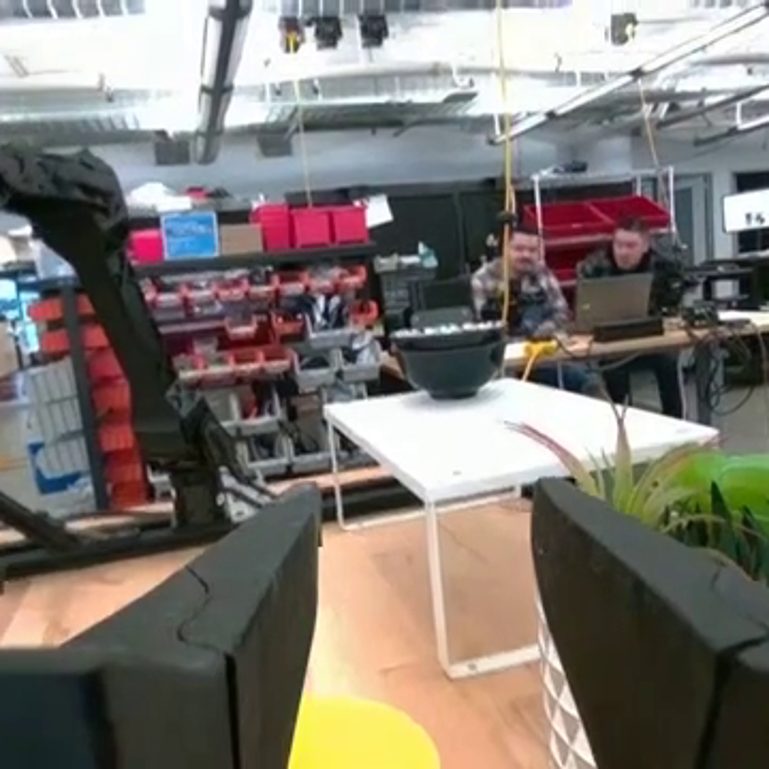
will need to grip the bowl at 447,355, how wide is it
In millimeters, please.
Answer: around 68 millimeters
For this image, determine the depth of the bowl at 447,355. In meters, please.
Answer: around 0.662 meters
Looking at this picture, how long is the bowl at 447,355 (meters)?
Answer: around 0.101 meters
